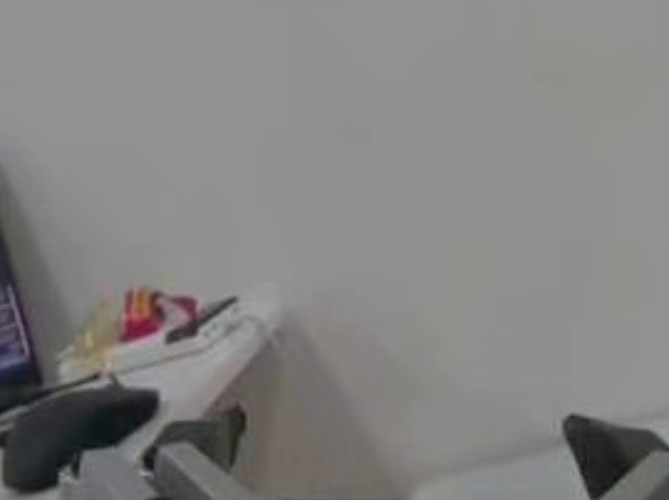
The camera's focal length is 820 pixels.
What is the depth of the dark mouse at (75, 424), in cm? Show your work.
Physical span ≈ 9.0 cm
Endpoints: (4, 471), (130, 388)
Span in pixels = sqrt((130 - 4)^2 + (471 - 388)^2) = 151 px
Distance = focal length * physical span / span in pixels = 820 * 9.0 / 151 = 48.9 cm
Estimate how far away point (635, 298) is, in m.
0.70
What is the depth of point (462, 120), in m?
0.70
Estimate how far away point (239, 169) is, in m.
0.74
